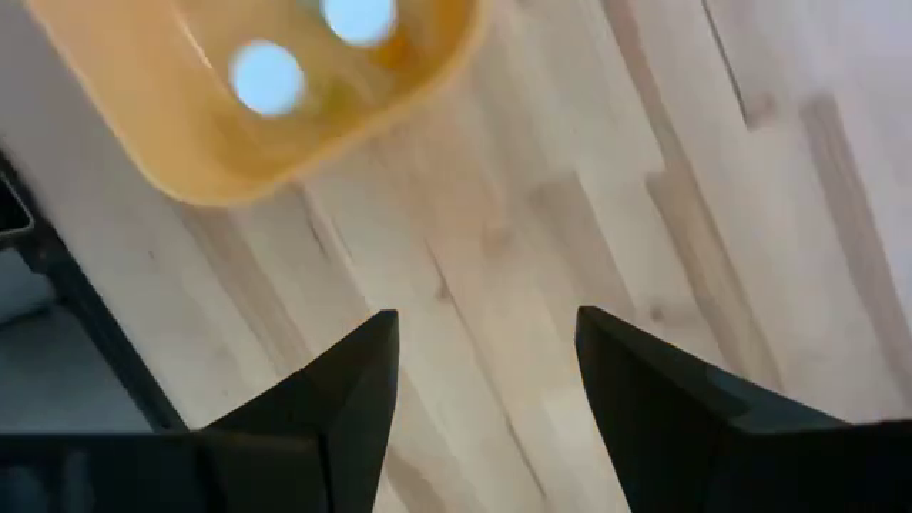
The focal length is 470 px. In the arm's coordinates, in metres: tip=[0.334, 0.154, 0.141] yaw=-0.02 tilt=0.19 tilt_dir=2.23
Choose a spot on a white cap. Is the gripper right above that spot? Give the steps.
White cap: pixel (267, 73)
Where the gripper would land: (506, 229)
Gap right in the image ≈ -0.093 m
Gap up in the image ≈ 0.070 m
Image right, in the arm's axes = (cos(yaw), sin(yaw)) = (cos(-0.02), sin(-0.02)) = (1.000, -0.020)
Image up, in the arm's axes = (-sin(yaw), cos(yaw)) = (0.020, 1.000)
Move = gap right × image right + gap up × image up = -0.093 × (1.000, -0.020) + 0.070 × (0.020, 1.000) = (-0.092, 0.072) m
New position = tip + move = (0.334, 0.154) + (-0.092, 0.072) = (0.242, 0.226) m
Distance to move = √((-0.092)² + 0.072²) = 0.117 m
Lined up (within 0.02 m)? 0.117 ≥ 0.02, so no
